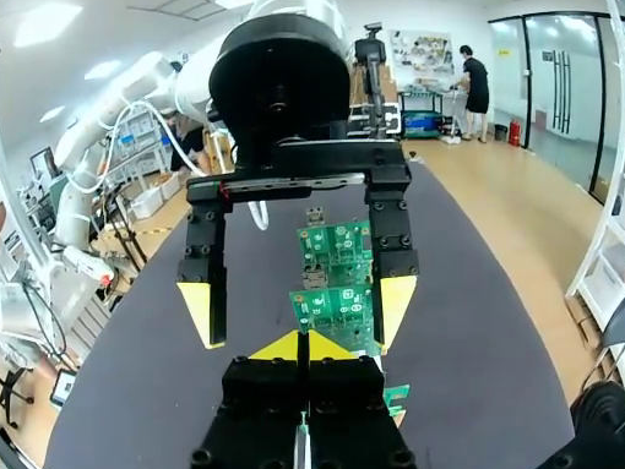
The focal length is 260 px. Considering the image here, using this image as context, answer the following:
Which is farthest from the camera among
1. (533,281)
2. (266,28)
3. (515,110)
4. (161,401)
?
(515,110)

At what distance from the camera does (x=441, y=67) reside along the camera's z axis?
3.197 metres

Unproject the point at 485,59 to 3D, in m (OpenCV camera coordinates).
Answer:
(2.965, -3.053, 2.917)

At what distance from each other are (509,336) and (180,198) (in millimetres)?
3403

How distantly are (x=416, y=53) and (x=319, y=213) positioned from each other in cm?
440.2

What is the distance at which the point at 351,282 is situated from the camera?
0.262 metres

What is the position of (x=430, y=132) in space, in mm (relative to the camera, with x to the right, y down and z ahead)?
(1782, -1552, 3417)

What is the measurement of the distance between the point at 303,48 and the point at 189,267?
123 millimetres

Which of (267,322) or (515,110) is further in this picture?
(515,110)

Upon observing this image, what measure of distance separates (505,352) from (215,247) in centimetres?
31.7

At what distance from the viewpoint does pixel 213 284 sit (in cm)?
13.4

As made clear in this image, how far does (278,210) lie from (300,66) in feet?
1.642

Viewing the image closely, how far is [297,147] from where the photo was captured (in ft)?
0.469

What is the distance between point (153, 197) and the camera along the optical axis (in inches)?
109.70

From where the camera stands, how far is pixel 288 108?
11.5 centimetres

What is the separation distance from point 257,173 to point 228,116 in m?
0.042

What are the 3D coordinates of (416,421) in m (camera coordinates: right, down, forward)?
(0.099, 0.179, 0.185)

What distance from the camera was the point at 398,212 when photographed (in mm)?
136

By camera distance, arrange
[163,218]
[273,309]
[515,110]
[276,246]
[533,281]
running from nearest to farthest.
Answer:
1. [273,309]
2. [276,246]
3. [533,281]
4. [163,218]
5. [515,110]

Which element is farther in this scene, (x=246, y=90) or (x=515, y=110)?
(x=515, y=110)

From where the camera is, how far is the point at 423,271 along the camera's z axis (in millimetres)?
356

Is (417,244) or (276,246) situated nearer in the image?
(417,244)

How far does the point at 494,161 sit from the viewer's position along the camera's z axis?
2537 millimetres
